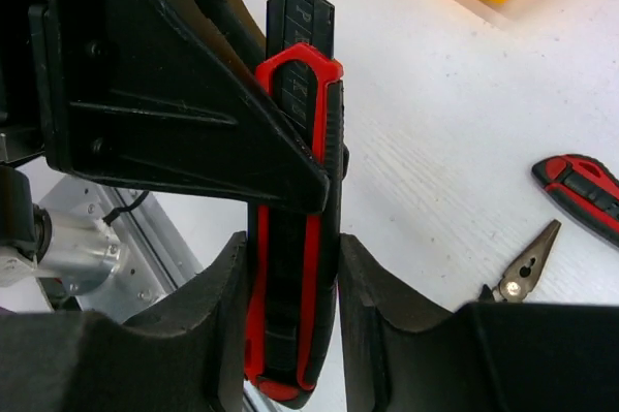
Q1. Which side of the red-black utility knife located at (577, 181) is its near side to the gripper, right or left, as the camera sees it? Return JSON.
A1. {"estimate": "left"}

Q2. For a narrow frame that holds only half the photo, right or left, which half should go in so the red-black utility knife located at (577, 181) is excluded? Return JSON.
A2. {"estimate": "left"}

